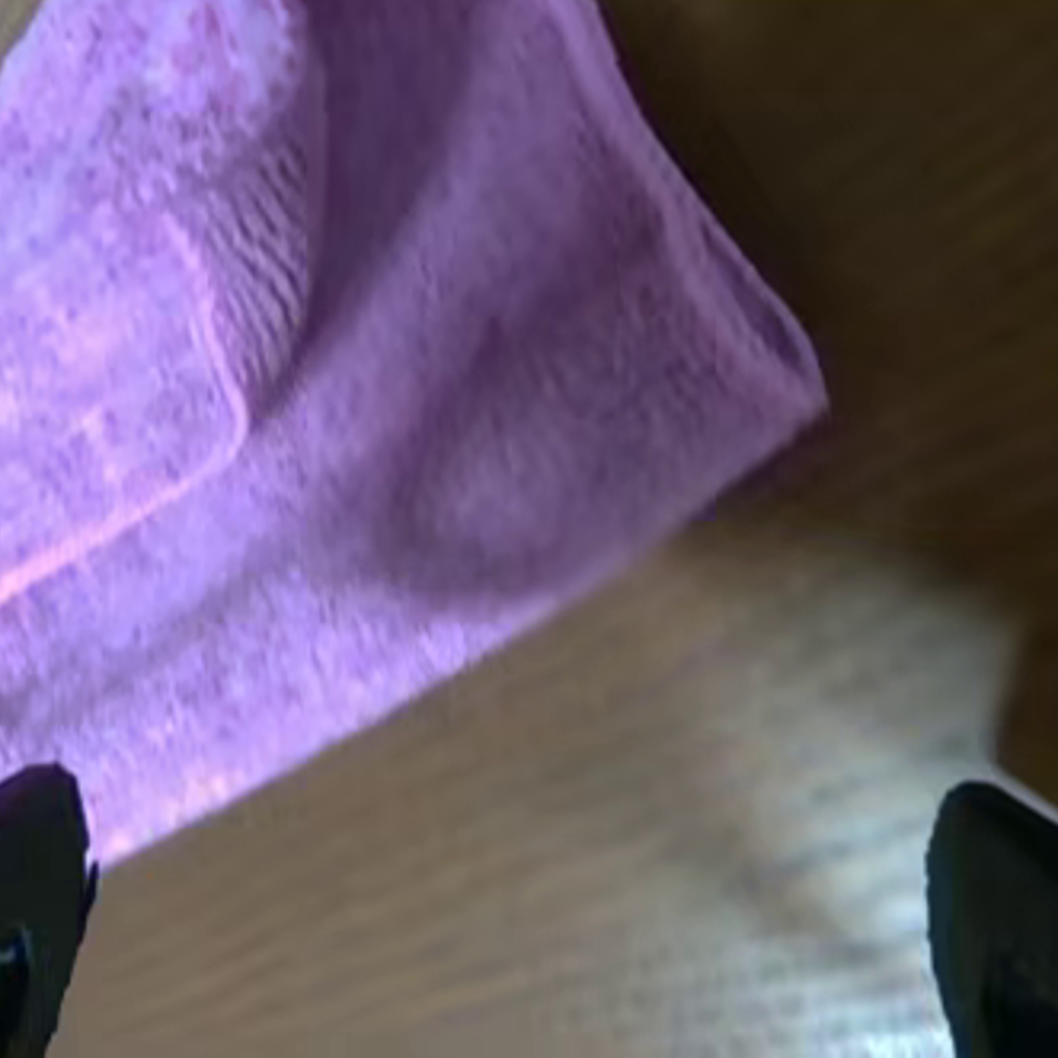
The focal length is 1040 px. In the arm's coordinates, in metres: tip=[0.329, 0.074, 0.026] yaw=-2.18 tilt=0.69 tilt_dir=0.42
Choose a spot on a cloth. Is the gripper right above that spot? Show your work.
Cloth: pixel (324, 350)
Going straight down, the gripper lands at: (686, 741)
Offset right in the picture ~ -0.052 m
Offset up in the picture ~ 0.048 m
Picture right, in the arm's axes = (cos(yaw), sin(yaw)) = (cos(-2.18), sin(-2.18)) = (-0.572, -0.820)
Picture up, in the arm's axes = (-sin(yaw), cos(yaw)) = (0.820, -0.572)
Move = offset right * picture right + offset up * picture up = -0.052 * (-0.572, -0.820) + 0.048 * (0.820, -0.572) = (0.069, 0.015) m
New position = tip + move = (0.329, 0.074) + (0.069, 0.015) = (0.398, 0.089) m
Distance to move = sqrt(0.069**2 + 0.015**2) = 0.071 m
Lined up (within 0.02 m)? 0.071 >= 0.02, so no
